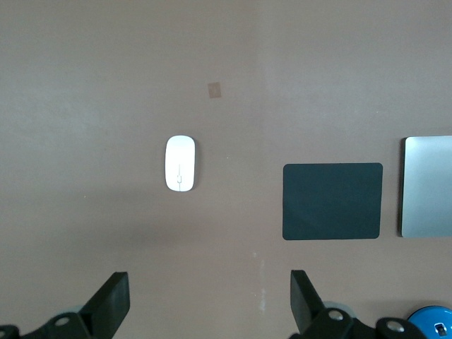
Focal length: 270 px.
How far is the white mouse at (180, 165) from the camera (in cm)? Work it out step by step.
True span ≈ 11.1 cm
Edge pixels: (180, 135), (180, 191)
Span in the image = 191 - 135 = 56 px
Depth = focal length · true span / span in the image = 270 · 11.1 / 56 = 53.5 cm
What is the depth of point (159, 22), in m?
0.523
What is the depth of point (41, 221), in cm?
57.5
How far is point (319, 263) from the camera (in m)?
0.586
